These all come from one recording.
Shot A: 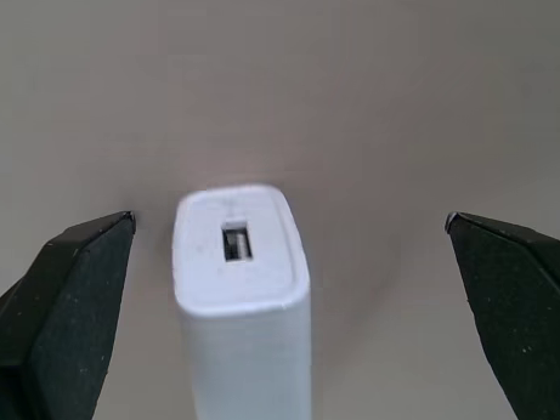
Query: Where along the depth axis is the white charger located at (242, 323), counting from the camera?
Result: ~8.5 cm.
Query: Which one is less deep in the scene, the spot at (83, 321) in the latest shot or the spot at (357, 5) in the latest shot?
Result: The spot at (83, 321) in the latest shot.
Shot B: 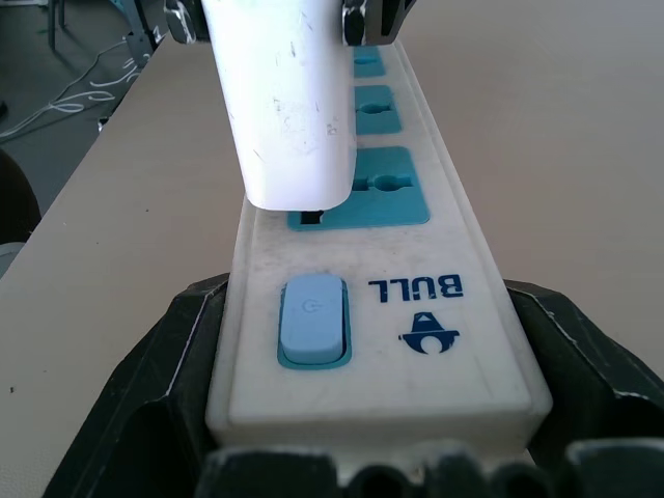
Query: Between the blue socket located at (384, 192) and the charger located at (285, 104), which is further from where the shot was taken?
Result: The blue socket.
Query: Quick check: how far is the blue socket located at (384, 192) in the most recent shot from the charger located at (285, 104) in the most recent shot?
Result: ~3.9 cm.
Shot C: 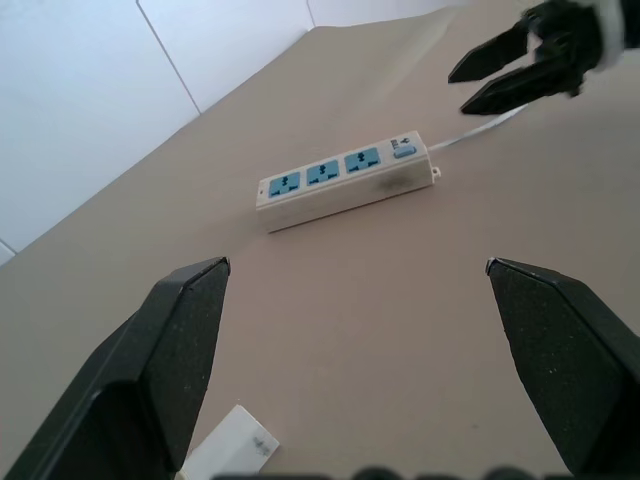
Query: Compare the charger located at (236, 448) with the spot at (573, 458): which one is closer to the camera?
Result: The spot at (573, 458).
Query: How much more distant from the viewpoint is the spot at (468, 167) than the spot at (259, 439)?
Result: ~14.2 cm.
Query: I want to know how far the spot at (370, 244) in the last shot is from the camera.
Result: ~36.1 cm.
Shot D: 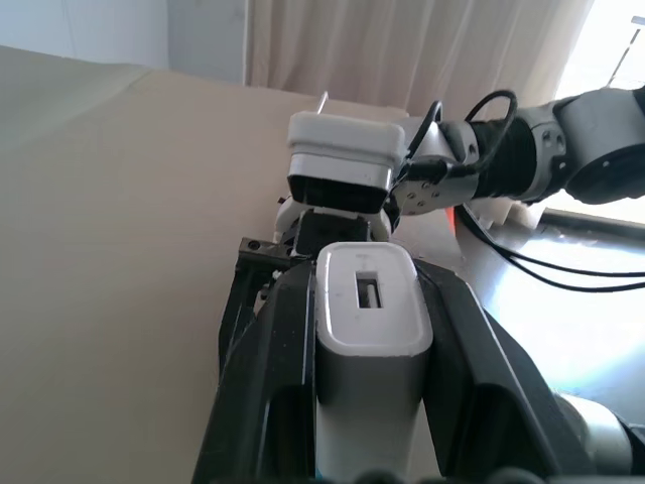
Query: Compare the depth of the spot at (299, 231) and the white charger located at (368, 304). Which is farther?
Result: The spot at (299, 231).
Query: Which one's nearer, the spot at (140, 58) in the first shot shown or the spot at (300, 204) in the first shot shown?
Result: The spot at (140, 58) in the first shot shown.
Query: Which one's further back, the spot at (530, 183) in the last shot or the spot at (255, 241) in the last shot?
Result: The spot at (530, 183) in the last shot.
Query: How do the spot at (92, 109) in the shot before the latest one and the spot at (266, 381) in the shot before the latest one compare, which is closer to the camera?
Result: The spot at (266, 381) in the shot before the latest one.
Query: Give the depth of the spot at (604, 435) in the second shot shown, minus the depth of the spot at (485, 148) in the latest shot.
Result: -21.7 cm.
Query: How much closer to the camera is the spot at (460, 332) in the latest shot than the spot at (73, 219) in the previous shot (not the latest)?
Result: 58.2 cm.
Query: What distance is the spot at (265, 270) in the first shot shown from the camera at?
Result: ~9.1 cm.
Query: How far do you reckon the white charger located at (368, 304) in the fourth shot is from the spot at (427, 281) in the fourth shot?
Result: ~1.4 cm.
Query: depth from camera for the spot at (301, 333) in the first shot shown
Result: ~9.0 cm.
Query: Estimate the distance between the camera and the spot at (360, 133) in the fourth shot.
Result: ~16.0 cm.
